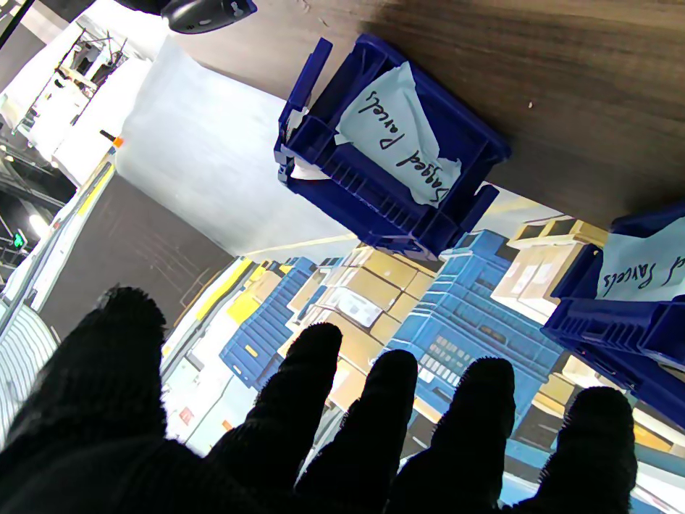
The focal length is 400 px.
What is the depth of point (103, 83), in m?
4.113
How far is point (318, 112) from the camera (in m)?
0.385
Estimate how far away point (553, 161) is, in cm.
38.4
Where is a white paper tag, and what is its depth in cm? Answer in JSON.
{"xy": [383, 124], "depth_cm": 37.3}
